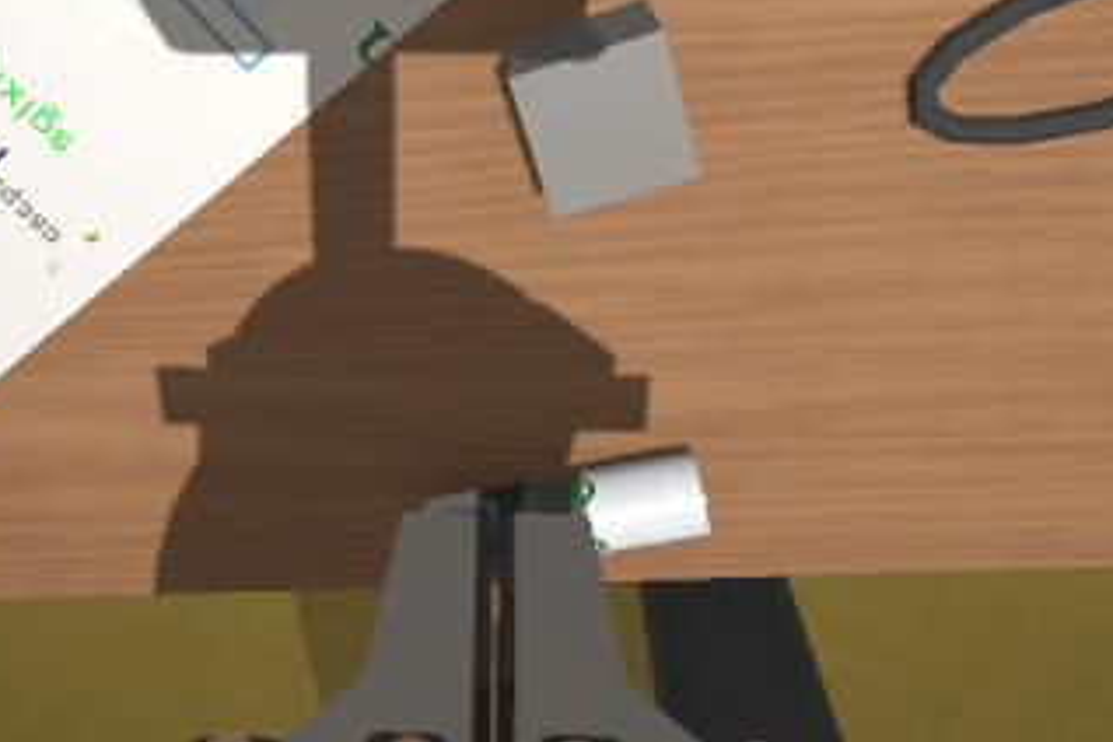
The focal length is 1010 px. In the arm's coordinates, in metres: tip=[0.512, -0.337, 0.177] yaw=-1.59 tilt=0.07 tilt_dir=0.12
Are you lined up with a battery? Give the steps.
Battery: pixel (610, 495)
Where the gripper would land: (505, 165)
Error right in the image ≈ 0.028 m
Error up in the image ≈ -0.079 m
Image right, in the arm's axes = (cos(yaw), sin(yaw)) = (cos(-1.59), sin(-1.59)) = (-0.019, -1.000)
Image up, in the arm's axes = (-sin(yaw), cos(yaw)) = (1.000, -0.019)
Move = error right × image right + error up × image up = 0.028 × (-0.019, -1.000) + (-0.079) × (1.000, -0.019) = (-0.080, -0.026) m
Goal = tip + move = (0.512, -0.337) + (-0.080, -0.026) = (0.432, -0.363) m
Distance to move = √((-0.080)² + (-0.026)²) = 0.084 m
Lined up (within 0.02 m)? 0.084 ≥ 0.02, so no
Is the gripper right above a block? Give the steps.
Block: pixel (603, 106)
Where the gripper would land: (505, 165)
Error right in the image ≈ 0.019 m
Error up in the image ≈ 0.023 m
Image right, in the arm's axes = (cos(yaw), sin(yaw)) = (cos(-1.59), sin(-1.59)) = (-0.019, -1.000)
Image up, in the arm's axes = (-sin(yaw), cos(yaw)) = (1.000, -0.019)
Move = error right × image right + error up × image up = 0.019 × (-0.019, -1.000) + 0.023 × (1.000, -0.019) = (0.023, -0.019) m
Goal = tip + move = (0.512, -0.337) + (0.023, -0.019) = (0.535, -0.356) m
Distance to move = √(0.023² + (-0.019)²) = 0.030 m
Lined up (within 0.02 m)? 0.030 ≥ 0.02, so no
